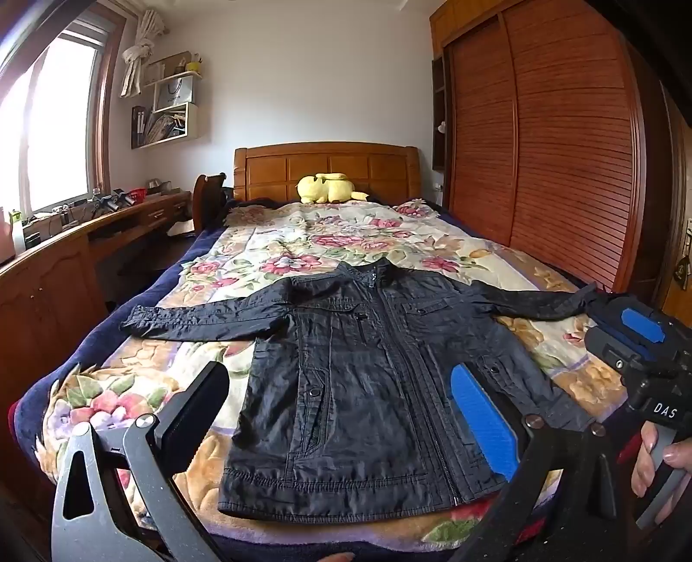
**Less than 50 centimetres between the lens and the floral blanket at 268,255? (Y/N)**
N

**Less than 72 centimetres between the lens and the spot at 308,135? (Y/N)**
N

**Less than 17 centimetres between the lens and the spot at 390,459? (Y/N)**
N

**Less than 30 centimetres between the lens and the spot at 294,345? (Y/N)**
N

